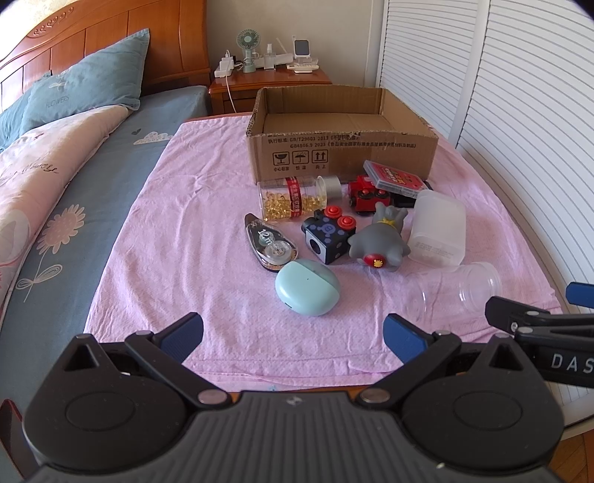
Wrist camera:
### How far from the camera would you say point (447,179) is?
38.4 cm.

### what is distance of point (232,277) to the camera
27.2 cm.

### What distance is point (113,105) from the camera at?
74.4 cm.

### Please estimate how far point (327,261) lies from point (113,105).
98.9 cm.

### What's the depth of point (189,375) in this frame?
6.8 cm.

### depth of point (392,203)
33.8 cm.

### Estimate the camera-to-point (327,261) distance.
27.6 cm.

